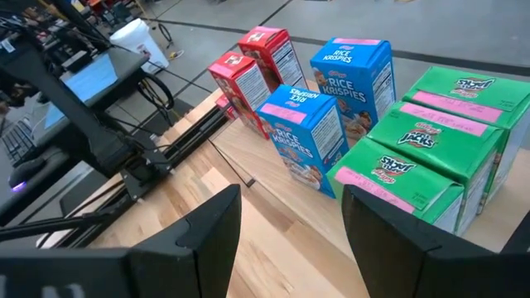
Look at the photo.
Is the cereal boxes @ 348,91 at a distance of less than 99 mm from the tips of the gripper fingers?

no

